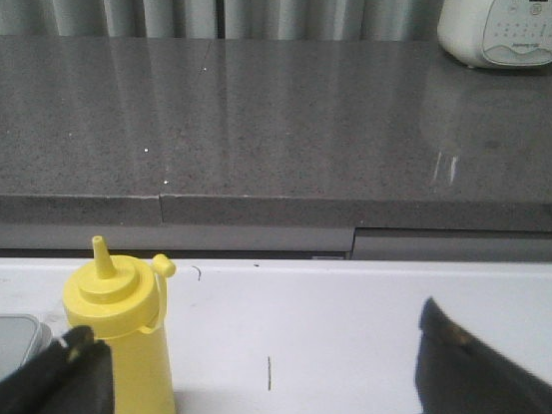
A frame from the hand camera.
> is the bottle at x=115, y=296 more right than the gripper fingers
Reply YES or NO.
NO
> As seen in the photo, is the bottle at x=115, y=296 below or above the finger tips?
above
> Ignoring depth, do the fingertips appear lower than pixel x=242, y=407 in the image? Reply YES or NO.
NO
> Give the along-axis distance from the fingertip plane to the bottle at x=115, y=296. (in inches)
6.8
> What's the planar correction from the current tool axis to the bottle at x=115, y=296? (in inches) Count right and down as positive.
[-3.5, 3.1]
